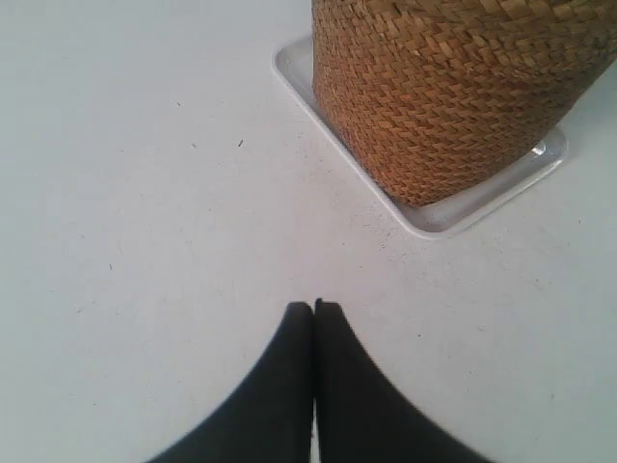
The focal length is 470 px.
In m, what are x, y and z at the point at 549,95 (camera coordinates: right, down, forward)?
(0.129, -0.061, 0.255)

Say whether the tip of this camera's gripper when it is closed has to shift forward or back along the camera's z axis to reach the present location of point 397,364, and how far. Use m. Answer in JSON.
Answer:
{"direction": "forward", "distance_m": 0.230}

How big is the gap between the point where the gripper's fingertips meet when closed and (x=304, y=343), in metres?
0.03

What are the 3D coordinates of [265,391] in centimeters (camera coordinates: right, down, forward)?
(-0.7, 2.9, 7.7)

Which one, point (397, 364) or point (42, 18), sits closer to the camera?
point (397, 364)

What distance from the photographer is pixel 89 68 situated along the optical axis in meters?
0.50

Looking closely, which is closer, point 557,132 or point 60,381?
point 60,381

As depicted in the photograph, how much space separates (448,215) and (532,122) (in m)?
0.14

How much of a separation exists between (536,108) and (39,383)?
370 mm

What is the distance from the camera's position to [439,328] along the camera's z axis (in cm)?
36.4

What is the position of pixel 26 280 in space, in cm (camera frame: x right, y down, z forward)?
(-22.0, 5.5, 37.6)

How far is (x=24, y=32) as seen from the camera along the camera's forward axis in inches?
20.53

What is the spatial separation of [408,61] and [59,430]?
32.5cm

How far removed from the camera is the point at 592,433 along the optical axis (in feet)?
1.09

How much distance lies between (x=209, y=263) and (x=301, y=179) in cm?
10.9

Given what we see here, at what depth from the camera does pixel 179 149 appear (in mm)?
448

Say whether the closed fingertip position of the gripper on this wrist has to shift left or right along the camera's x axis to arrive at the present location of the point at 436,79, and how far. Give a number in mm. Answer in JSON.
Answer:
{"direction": "right", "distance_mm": 70}

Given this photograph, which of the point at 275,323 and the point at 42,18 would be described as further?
the point at 42,18

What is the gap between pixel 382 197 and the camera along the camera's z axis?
0.41 m

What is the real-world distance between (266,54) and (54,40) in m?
0.23

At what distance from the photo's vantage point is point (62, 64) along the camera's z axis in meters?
0.50

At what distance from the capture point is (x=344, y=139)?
1.358 ft

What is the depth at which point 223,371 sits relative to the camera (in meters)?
0.35

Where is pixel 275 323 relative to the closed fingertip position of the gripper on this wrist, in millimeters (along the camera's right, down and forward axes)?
(-26, 55, 243)

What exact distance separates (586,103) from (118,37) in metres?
0.50
